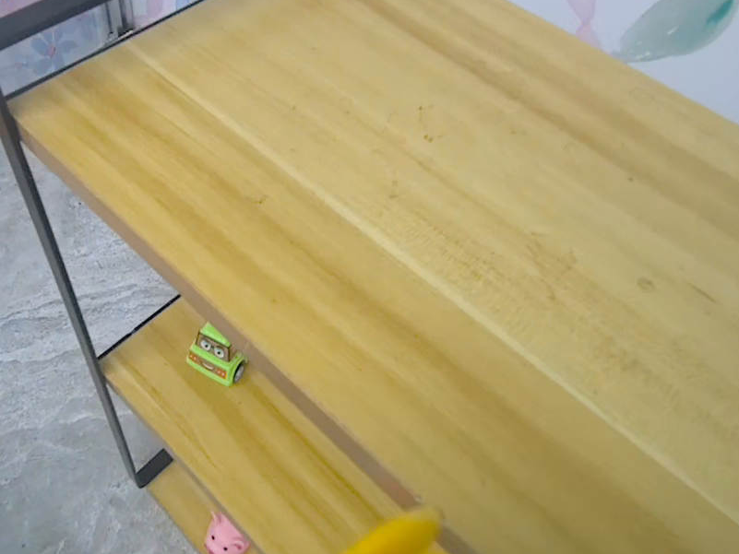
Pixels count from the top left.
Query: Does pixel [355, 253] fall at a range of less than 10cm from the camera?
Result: No
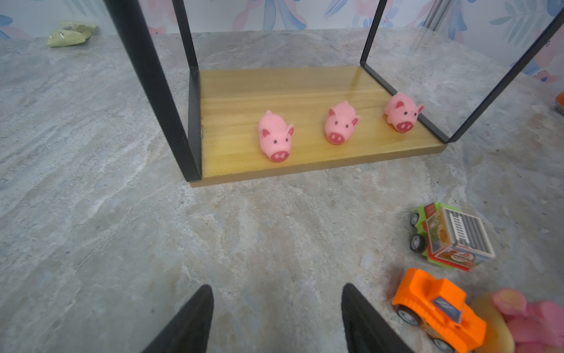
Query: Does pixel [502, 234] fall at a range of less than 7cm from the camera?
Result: No
